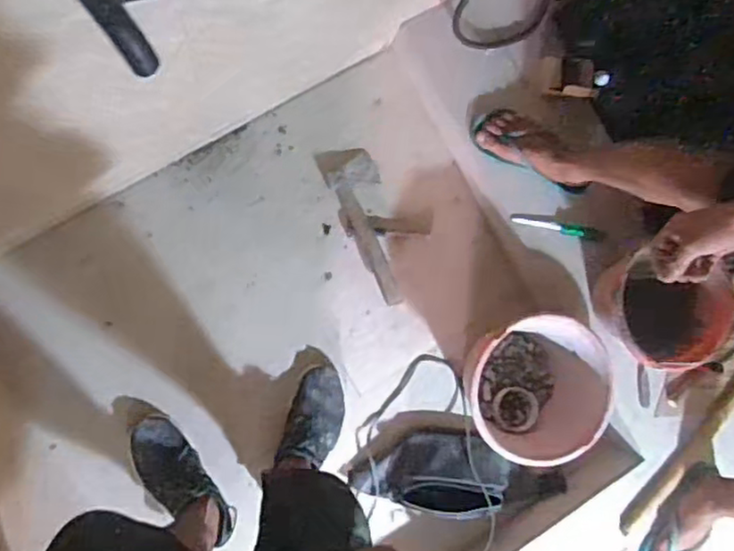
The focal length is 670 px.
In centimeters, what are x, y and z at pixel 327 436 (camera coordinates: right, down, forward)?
(-7.6, 31.3, 130.0)

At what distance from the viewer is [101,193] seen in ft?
3.973

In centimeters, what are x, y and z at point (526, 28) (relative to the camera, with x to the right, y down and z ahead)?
(30.6, -47.4, 128.6)

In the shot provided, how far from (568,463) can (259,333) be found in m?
0.671

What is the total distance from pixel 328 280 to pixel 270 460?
1.227 feet

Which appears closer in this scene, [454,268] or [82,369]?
[82,369]

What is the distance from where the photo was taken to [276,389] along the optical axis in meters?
1.320

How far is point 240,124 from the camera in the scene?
1351mm

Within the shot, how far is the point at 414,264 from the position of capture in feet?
4.669

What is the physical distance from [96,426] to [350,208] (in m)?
0.646

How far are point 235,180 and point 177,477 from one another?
59.0 centimetres

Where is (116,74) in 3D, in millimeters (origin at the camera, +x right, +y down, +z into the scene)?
(-426, -342, 1127)

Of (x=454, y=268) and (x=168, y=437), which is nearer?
(x=168, y=437)

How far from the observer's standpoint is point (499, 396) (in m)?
1.393

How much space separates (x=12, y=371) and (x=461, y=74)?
1015 millimetres

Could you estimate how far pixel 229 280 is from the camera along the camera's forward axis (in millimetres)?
1363

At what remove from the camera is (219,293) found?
1.360 m

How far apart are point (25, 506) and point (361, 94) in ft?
3.291

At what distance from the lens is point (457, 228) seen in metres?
1.414

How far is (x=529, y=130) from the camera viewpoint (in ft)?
4.263

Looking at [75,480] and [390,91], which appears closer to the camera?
[75,480]
